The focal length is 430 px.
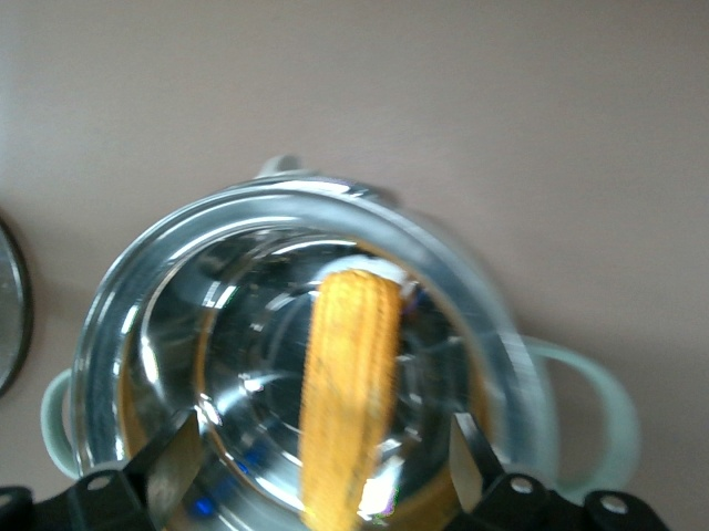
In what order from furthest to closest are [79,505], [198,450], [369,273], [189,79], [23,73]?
[23,73], [189,79], [369,273], [198,450], [79,505]

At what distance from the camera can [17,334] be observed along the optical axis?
40.8cm

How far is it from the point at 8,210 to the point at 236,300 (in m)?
0.290

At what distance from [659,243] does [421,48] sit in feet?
0.700

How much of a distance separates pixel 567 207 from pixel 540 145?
47mm

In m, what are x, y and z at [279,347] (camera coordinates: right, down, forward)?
(-0.055, 0.057, 0.303)

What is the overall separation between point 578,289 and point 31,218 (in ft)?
1.577

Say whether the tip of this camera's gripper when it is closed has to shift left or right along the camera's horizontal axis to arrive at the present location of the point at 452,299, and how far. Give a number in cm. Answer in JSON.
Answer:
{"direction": "right", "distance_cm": 5.4}

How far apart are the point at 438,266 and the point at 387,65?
196mm

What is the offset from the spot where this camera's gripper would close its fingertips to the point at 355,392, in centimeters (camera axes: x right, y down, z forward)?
(1.0, 0.7, 6.6)

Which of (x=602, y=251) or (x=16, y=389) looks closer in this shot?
(x=602, y=251)

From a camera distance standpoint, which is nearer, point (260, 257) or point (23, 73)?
point (260, 257)

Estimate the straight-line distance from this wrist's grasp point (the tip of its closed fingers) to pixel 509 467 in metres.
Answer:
0.087

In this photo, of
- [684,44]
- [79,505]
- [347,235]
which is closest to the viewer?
[79,505]

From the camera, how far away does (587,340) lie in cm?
29.3

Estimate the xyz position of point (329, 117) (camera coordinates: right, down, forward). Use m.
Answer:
(-0.021, -0.116, 0.332)

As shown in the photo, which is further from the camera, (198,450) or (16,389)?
(16,389)

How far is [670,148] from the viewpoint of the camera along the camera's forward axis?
27.6cm

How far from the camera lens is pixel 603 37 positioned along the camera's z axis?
284 mm

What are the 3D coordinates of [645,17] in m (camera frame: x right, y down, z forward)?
(0.188, -0.164, 0.278)

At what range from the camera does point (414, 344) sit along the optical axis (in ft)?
0.878

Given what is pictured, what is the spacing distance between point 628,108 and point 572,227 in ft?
0.279

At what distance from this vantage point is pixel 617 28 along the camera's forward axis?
0.281m

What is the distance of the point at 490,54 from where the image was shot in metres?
0.301

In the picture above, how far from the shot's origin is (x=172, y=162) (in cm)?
36.6

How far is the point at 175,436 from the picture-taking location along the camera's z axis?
0.129m

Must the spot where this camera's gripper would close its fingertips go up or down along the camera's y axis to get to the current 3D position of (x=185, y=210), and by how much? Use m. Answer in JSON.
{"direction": "up", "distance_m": 0.090}
